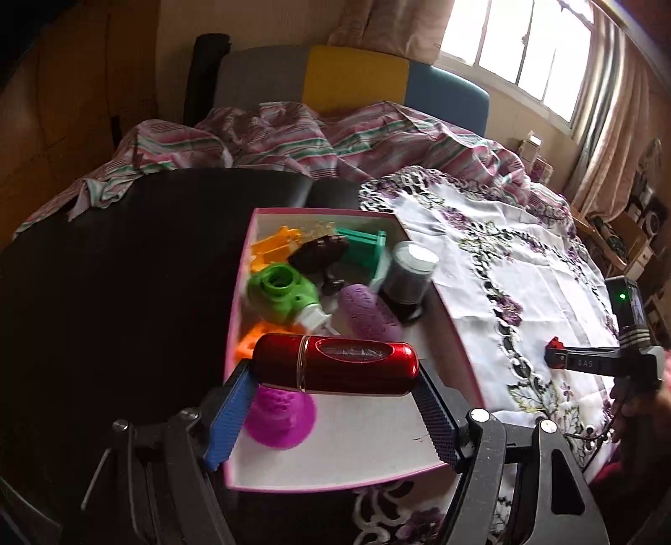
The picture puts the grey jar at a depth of twenty-one centimetres.
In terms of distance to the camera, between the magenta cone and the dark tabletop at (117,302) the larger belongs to the dark tabletop.
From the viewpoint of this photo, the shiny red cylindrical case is ten centimetres away.
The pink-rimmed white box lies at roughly seventeen centimetres from the camera.
